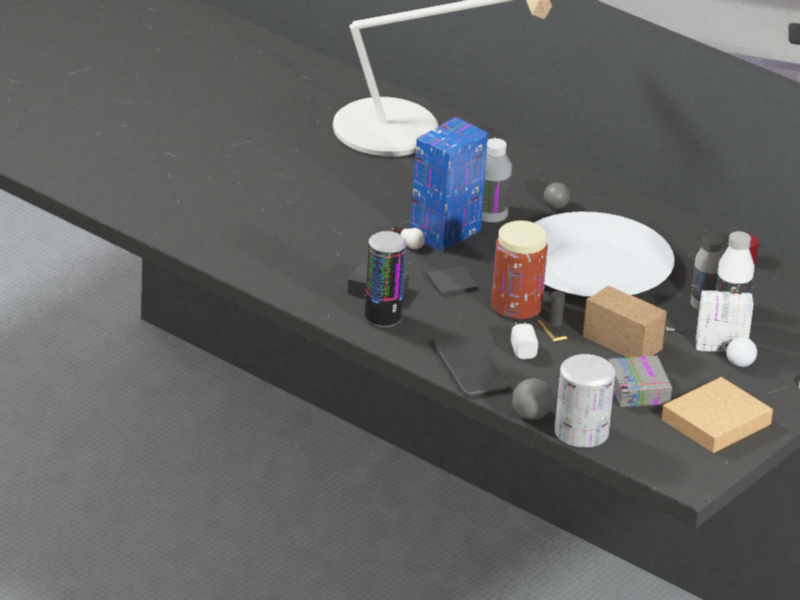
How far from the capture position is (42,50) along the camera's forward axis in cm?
586.6

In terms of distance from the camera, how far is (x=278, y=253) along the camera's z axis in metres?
5.39

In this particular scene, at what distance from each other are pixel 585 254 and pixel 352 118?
1.615ft

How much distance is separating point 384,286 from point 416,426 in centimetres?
127.9

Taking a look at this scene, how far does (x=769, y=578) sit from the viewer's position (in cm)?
606.3

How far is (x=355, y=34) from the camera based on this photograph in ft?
18.37

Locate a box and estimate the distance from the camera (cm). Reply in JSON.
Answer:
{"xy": [717, 414], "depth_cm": 505.6}

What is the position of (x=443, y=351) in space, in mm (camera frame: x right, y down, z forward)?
(62, 73, 5182)

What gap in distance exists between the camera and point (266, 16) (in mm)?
6274

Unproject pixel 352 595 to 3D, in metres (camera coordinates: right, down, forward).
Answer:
(-0.080, 0.495, 6.135)

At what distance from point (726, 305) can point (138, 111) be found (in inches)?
41.80

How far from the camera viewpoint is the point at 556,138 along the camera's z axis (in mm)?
5965

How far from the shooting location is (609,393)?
498.1 centimetres

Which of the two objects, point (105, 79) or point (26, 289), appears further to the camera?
point (26, 289)

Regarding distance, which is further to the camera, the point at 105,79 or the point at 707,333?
the point at 105,79

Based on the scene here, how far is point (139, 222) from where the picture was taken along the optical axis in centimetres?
544.3

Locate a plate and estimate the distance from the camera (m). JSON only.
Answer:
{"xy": [603, 254], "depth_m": 5.434}

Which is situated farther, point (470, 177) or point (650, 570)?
point (650, 570)

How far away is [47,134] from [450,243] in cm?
67.7
